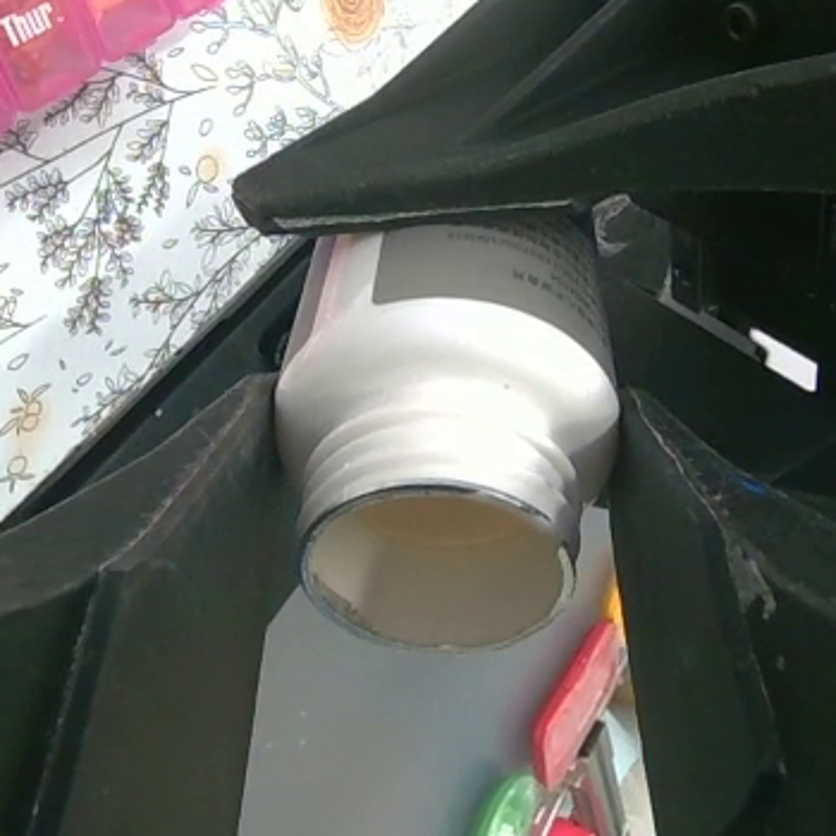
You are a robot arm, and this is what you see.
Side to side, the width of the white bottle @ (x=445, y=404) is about 1.8 inches.
